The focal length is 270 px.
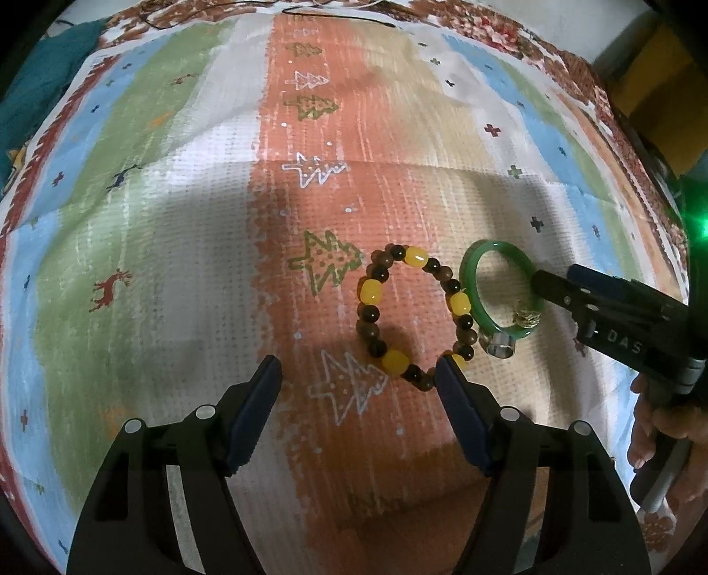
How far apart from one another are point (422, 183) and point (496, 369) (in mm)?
140

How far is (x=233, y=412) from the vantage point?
0.244ft

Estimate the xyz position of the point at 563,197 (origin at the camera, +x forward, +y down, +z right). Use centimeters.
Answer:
(22.7, -10.6, 23.0)

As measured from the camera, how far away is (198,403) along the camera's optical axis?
11.2 centimetres

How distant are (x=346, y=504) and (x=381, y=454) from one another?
35 mm

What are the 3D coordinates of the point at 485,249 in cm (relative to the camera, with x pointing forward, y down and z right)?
(18.0, -3.1, 9.1)

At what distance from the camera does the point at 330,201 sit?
0.163 metres

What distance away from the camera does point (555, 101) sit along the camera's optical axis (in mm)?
380

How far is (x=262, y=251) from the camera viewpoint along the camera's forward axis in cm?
14.6

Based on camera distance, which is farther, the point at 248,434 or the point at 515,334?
the point at 515,334

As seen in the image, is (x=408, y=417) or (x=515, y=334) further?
(x=515, y=334)

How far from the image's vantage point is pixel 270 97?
18.5 centimetres

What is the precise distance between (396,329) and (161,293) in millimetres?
136

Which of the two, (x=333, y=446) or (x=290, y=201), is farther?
(x=290, y=201)

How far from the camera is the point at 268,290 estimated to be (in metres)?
0.140

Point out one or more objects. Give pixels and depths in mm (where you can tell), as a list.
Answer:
- green bangle (497,291)
- silver ring (500,347)
- striped cloth (176,220): 137 mm

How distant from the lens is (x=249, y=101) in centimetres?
17.9
